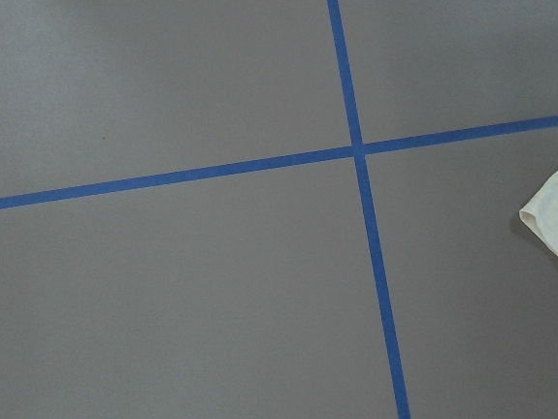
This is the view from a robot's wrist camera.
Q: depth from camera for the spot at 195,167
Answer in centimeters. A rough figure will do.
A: 41 centimeters
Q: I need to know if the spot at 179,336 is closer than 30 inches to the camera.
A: Yes
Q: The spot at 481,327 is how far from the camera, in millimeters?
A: 388 millimeters
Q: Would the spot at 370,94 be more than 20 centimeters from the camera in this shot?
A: Yes
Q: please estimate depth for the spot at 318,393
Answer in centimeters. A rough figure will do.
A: 38 centimeters
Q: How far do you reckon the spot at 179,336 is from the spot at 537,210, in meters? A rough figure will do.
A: 0.33 meters
